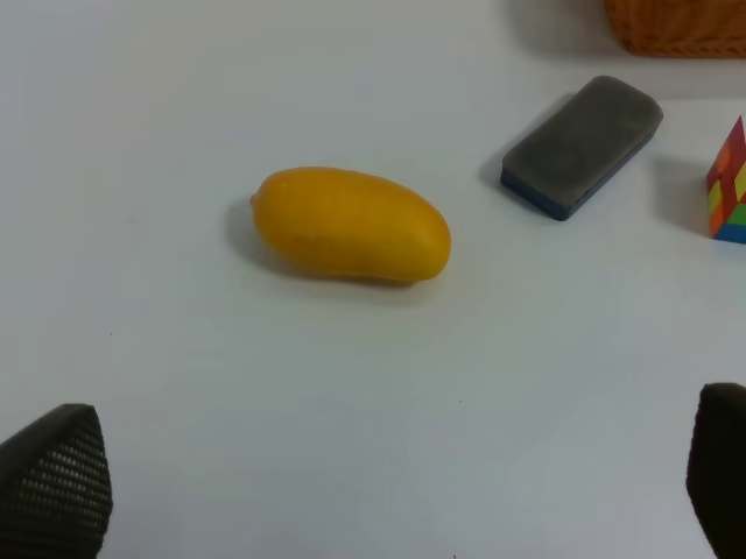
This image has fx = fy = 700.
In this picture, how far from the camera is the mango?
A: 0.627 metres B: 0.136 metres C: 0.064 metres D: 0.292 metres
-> D: 0.292 metres
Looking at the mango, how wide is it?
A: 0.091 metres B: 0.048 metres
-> B: 0.048 metres
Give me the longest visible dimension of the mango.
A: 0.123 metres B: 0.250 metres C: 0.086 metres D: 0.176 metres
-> C: 0.086 metres
